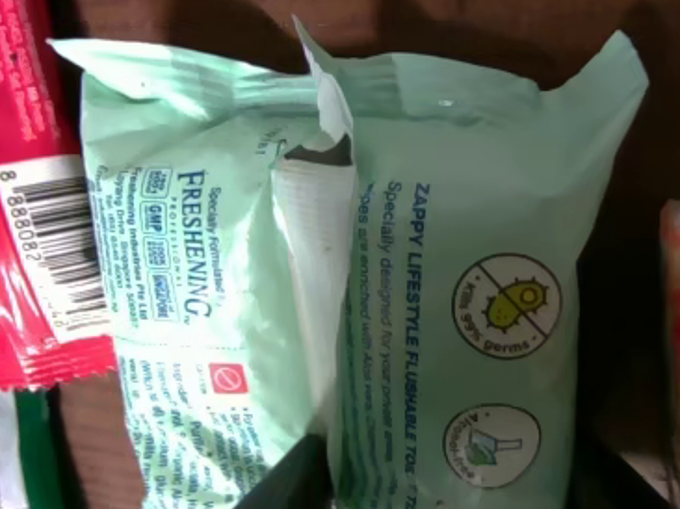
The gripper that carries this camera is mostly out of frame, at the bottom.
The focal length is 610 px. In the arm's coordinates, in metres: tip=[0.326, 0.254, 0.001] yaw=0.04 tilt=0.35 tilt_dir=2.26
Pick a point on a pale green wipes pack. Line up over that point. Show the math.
Pale green wipes pack: at (220, 201)
Spot straight below the gripper: (429, 484)
Gap right in the image ≈ -0.024 m
Gap up in the image ≈ 0.045 m
Image right, in the arm's axes = (cos(yaw), sin(yaw)) = (cos(0.04), sin(0.04)) = (0.999, 0.040)
Image up, in the arm's axes = (-sin(yaw), cos(yaw)) = (-0.040, 0.999)
Move = gap right * image right + gap up * image up = -0.024 * (0.999, 0.040) + 0.045 * (-0.040, 0.999) = (-0.026, 0.044) m
Goal = tip + move = (0.326, 0.254) + (-0.026, 0.044) = (0.300, 0.298) m
Distance to move = sqrt((-0.026)^2 + 0.044^2) = 0.051 m
Lined up to begin with (within 0.02 m)? 0.051 >= 0.02, so no
